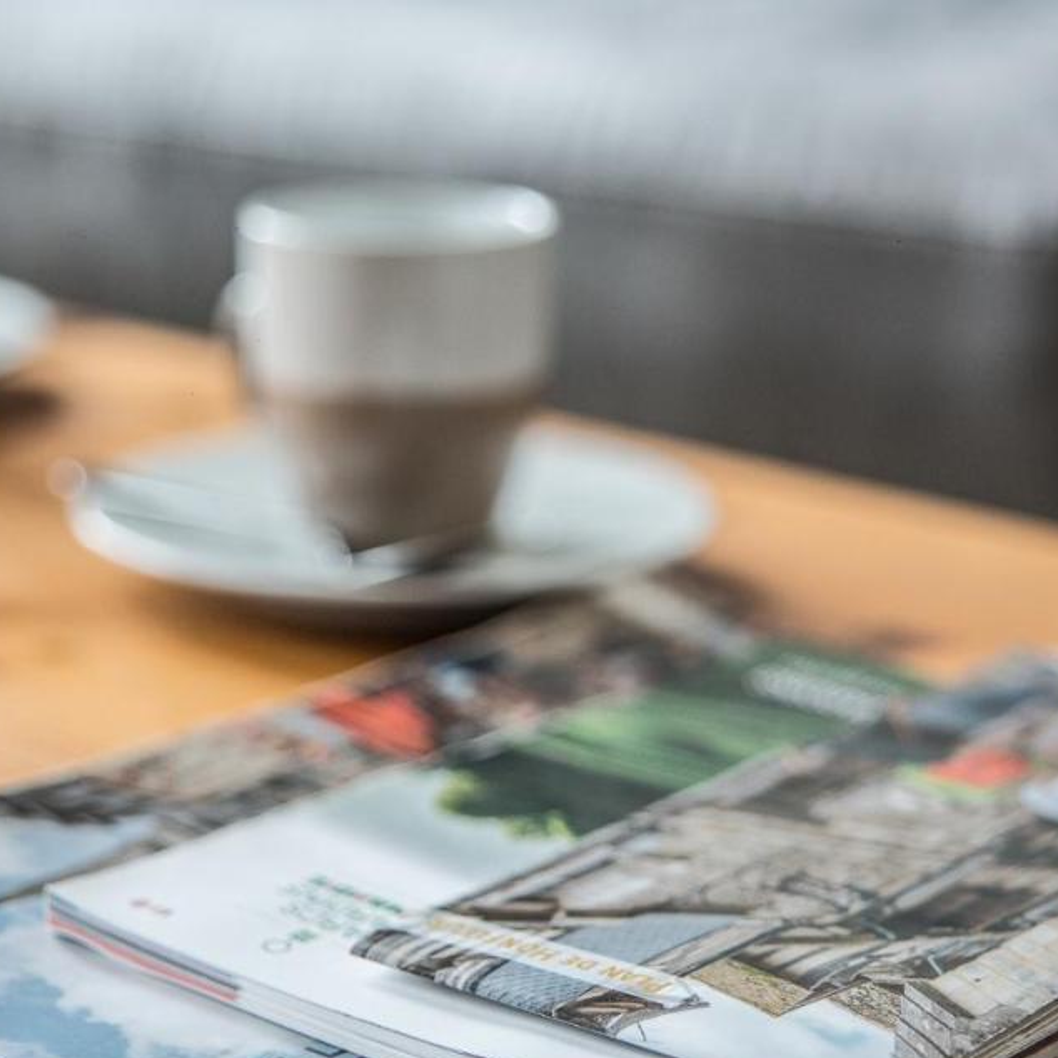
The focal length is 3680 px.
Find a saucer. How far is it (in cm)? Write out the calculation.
Position in the image: (301, 581)
Edges: (77, 536), (711, 523)
Apparent size = sqrt((711 - 77)^2 + (536 - 523)^2) = 634 px
Physical size ≈ 14.9 cm
Depth = focal length * physical size / apparent size = 3680 * 14.9 / 634 = 86.5 cm
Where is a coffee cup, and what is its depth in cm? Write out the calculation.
Position in the image: (394, 347)
Edges: (386, 181), (413, 544)
Apparent size = sqrt((413 - 386)^2 + (544 - 181)^2) = 364 px
Physical size ≈ 8.3 cm
Depth = focal length * physical size / apparent size = 3680 * 8.3 / 364 = 83.9 cm
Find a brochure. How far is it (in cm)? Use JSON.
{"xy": [775, 875], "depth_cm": 65.5}
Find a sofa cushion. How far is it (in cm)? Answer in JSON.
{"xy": [611, 75], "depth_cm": 131.7}
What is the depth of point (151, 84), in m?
1.456
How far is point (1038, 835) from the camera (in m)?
0.675
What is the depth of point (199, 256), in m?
1.453
